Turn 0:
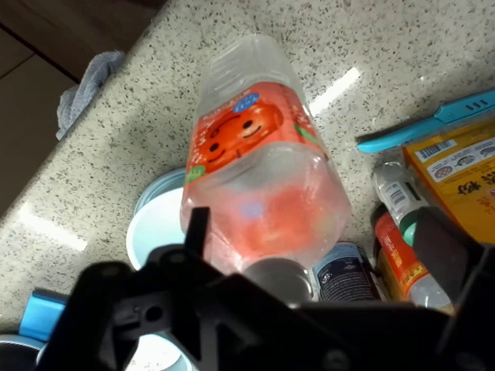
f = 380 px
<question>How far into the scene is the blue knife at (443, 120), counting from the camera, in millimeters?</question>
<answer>443</answer>
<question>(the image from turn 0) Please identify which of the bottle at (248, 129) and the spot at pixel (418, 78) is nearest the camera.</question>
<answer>bottle at (248, 129)</answer>
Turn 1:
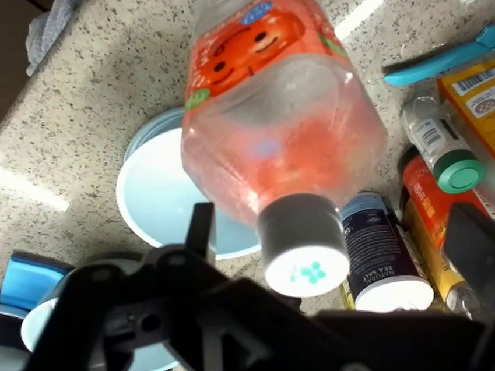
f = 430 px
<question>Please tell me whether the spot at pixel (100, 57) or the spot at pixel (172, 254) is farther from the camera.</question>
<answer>spot at pixel (100, 57)</answer>
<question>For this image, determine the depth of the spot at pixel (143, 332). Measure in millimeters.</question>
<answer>116</answer>
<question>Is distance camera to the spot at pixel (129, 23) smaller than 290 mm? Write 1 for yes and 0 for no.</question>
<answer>0</answer>
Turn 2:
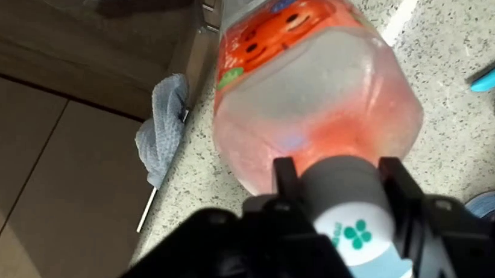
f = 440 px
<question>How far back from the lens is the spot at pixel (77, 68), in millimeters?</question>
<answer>1280</answer>
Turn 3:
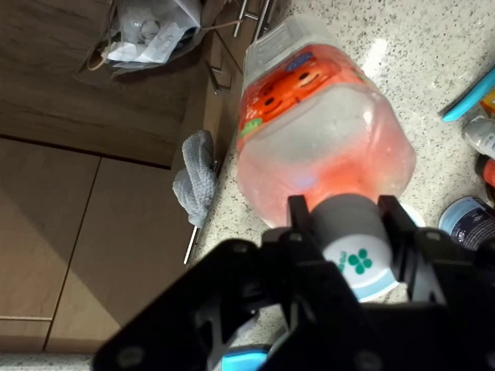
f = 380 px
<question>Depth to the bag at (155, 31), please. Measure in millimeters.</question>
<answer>774</answer>
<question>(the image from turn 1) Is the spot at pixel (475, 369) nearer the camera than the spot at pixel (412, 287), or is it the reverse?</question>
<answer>spot at pixel (475, 369)</answer>
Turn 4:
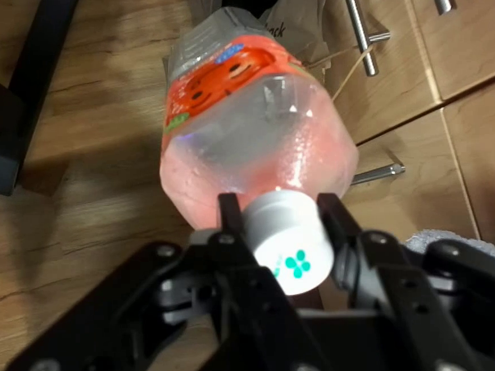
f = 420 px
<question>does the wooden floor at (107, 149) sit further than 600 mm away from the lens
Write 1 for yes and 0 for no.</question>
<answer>1</answer>
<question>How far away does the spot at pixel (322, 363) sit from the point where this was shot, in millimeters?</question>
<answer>74</answer>
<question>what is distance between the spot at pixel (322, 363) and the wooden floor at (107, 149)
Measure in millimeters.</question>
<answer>1007</answer>
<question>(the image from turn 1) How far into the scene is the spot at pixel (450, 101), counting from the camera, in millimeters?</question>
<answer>432</answer>
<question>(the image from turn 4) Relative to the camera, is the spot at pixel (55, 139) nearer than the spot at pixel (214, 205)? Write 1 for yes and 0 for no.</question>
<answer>0</answer>
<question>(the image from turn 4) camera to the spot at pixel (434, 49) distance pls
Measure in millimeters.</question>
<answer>380</answer>
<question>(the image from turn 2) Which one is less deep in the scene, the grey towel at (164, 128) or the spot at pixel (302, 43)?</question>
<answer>spot at pixel (302, 43)</answer>
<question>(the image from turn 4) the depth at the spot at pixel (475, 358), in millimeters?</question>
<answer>79</answer>
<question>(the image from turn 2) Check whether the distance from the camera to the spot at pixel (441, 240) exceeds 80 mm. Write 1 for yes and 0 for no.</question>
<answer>1</answer>
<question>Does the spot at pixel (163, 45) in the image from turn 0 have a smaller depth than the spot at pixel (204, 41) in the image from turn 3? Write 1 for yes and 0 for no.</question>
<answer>1</answer>
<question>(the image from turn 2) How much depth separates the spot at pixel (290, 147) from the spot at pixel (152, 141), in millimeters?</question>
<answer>409</answer>
